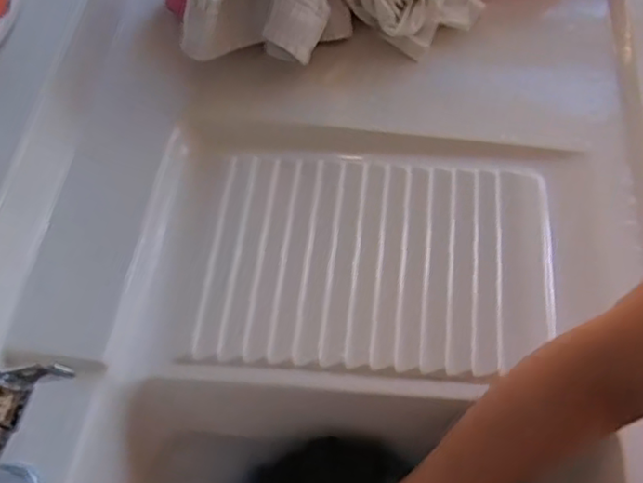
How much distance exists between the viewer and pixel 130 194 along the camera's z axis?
569mm

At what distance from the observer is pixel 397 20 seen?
60.9 centimetres

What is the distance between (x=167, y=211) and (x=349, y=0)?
0.272 meters

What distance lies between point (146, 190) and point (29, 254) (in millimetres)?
105

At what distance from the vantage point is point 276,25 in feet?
1.879

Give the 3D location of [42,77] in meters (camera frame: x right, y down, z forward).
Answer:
(-0.243, -0.145, 0.583)

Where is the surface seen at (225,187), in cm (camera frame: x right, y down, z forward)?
(-8.6, -5.0, 59.1)

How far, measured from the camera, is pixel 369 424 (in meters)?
0.538

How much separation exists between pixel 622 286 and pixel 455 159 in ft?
0.607

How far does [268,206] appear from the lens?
58.9cm

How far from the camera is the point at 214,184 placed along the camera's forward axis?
0.590m

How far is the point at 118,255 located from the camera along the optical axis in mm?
552

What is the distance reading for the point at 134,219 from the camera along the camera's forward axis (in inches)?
22.18

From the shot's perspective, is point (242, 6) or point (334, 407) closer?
point (334, 407)

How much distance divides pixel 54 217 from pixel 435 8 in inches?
15.75

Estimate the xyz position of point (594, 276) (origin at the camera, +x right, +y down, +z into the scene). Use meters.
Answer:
(0.241, 0.031, 0.538)

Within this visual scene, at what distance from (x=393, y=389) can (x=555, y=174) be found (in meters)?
0.249

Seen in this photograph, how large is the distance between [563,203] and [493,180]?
0.067 metres

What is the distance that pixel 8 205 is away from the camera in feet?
1.767

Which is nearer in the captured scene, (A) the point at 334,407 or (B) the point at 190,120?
(A) the point at 334,407
